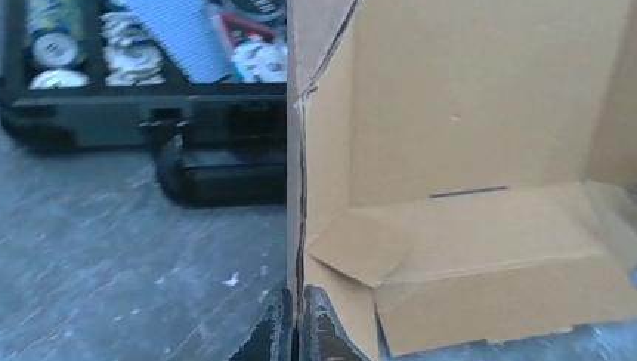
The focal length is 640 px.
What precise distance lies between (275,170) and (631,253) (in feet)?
0.87

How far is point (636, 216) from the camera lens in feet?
1.54

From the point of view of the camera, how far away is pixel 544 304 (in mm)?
435

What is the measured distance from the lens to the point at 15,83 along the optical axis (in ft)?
1.34

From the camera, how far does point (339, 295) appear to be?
1.356 ft

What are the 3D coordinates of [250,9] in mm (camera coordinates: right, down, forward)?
(-53, -131, 503)

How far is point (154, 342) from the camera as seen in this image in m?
0.37

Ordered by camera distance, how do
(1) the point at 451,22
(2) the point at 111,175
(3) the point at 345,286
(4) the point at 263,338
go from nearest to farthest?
(4) the point at 263,338, (1) the point at 451,22, (3) the point at 345,286, (2) the point at 111,175

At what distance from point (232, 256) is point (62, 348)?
12.1 centimetres

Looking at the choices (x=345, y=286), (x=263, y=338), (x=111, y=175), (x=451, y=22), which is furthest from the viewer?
(x=111, y=175)

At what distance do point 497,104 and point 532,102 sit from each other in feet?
0.09

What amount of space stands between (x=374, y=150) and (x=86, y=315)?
0.693 ft

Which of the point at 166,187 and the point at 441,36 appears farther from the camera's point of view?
the point at 166,187

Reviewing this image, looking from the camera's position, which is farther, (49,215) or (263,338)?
(49,215)

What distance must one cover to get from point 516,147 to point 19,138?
0.34 m

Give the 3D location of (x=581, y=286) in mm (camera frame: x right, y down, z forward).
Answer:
(184, 74, 446)

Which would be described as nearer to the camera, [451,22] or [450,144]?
[451,22]

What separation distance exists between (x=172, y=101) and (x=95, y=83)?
2.32 inches

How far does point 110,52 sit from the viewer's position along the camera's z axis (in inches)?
18.12

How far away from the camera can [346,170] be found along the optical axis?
0.43 metres

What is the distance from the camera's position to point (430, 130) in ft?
1.43

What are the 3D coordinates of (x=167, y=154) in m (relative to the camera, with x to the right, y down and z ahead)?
(-0.101, -0.017, 0.427)

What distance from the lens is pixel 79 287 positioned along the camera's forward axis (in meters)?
0.39
